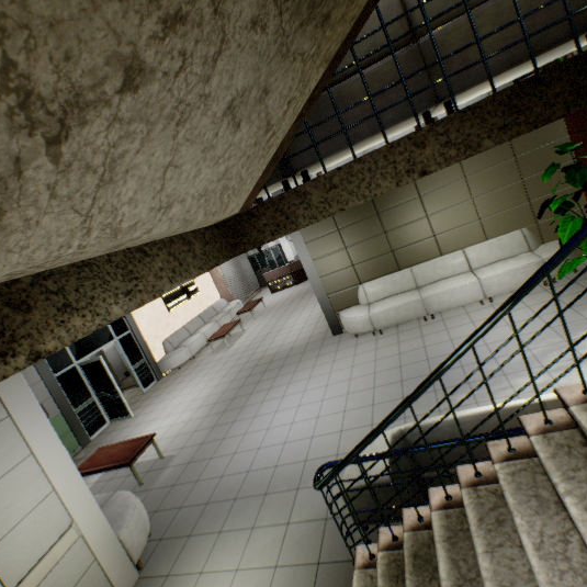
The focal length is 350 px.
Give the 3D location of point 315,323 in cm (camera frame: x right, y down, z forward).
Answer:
(70, 91, 1121)

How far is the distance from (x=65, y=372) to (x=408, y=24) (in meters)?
11.0

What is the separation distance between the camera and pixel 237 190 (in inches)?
88.2

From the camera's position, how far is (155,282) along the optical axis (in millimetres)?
1898

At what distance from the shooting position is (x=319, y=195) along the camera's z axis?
8.25 feet

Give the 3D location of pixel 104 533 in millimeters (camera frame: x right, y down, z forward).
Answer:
(-2263, 2865, 4398)

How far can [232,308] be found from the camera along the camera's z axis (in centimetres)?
1676

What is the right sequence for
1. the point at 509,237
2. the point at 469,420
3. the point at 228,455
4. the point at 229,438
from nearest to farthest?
the point at 469,420 < the point at 228,455 < the point at 229,438 < the point at 509,237

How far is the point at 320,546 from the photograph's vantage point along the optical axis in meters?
3.93

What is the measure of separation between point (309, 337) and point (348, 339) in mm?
1607

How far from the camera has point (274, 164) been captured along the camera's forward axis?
255cm

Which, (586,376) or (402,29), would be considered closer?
(402,29)

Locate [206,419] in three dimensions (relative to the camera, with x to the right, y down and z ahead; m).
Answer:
(-1.93, 2.79, 8.01)

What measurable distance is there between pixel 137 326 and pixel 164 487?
729cm

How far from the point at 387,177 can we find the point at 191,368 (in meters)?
11.3

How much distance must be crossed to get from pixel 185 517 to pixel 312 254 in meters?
5.98

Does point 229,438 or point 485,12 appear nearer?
point 485,12

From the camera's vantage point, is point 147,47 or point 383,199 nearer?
point 147,47

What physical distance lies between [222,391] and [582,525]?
8.09 m

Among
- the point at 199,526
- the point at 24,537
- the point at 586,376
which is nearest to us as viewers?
the point at 24,537

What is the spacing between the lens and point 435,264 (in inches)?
321

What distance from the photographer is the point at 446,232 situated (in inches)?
316

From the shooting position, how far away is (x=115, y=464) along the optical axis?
6.58 metres
